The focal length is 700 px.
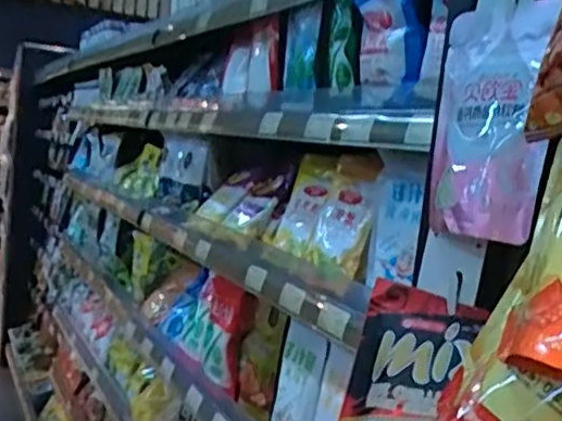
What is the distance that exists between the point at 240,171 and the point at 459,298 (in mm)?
1127

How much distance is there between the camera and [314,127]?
3.317 feet

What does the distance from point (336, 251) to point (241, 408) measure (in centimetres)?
45.5

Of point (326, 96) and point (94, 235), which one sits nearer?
point (326, 96)

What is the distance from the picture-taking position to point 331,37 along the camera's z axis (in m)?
1.02

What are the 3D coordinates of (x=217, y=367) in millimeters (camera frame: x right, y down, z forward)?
(-126, 314, 1393)

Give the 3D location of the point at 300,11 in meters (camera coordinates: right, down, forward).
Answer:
(0.032, -0.327, 1.141)

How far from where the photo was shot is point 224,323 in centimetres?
139.6

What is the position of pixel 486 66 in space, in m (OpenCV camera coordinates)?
(0.156, -0.109, 0.527)

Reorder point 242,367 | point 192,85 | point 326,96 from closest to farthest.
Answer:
point 326,96
point 242,367
point 192,85

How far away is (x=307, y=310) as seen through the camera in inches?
41.21

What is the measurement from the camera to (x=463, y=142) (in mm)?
535

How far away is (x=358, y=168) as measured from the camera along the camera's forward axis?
1.07 m

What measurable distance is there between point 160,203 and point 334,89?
995 millimetres

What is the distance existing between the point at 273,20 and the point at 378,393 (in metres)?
0.83

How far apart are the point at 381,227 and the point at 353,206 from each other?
3.55 inches

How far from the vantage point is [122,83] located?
256.4cm

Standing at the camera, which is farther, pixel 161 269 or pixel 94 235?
pixel 94 235

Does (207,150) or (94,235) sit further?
(94,235)

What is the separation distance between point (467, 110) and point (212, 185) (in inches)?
47.22

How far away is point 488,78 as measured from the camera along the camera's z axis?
525mm

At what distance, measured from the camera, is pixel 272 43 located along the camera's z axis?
123.9 cm

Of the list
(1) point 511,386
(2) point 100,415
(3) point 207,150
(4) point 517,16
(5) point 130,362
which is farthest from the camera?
(2) point 100,415
